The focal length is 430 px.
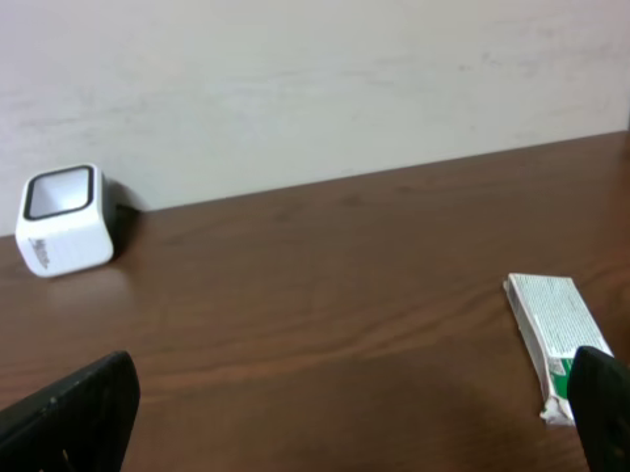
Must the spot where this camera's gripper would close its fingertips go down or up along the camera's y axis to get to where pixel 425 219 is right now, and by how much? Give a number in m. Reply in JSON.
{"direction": "up", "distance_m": 0.053}

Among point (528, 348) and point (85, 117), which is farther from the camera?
point (85, 117)

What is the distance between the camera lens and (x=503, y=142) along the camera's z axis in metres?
0.609

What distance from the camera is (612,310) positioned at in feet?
1.032

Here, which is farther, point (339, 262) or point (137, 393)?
point (339, 262)

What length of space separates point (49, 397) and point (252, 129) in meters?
0.524

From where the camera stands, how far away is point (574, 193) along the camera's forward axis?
479 mm

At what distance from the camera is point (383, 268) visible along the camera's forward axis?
41.3 centimetres

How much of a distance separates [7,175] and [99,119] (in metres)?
0.145

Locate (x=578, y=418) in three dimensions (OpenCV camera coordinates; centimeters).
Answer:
(5.7, 4.0, 8.8)

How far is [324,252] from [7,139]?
0.426m

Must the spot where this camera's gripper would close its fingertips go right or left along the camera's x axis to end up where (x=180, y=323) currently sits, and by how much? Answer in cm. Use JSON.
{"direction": "left", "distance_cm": 12.7}

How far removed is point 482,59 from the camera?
0.549 meters

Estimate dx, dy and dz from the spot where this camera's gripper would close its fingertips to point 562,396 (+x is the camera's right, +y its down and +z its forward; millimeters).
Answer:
(141, 62, 148)

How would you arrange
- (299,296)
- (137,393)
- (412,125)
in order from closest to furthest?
(137,393)
(299,296)
(412,125)

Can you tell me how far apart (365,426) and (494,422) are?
8.0 centimetres

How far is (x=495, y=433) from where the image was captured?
249 millimetres

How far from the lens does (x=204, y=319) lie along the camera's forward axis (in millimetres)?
393

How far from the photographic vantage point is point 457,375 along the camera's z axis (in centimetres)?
29.0

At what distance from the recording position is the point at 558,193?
48.2 centimetres

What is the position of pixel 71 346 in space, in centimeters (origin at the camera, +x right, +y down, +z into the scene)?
(-21.3, 9.8, 39.0)

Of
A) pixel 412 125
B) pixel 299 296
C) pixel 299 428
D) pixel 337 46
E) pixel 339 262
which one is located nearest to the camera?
pixel 299 428

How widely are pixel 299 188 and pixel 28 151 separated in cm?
34.6

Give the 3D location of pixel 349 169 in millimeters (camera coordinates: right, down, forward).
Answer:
(51, -95, 611)

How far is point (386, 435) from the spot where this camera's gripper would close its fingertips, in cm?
19.3

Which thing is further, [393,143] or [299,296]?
[393,143]

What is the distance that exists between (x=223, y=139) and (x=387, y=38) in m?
0.248
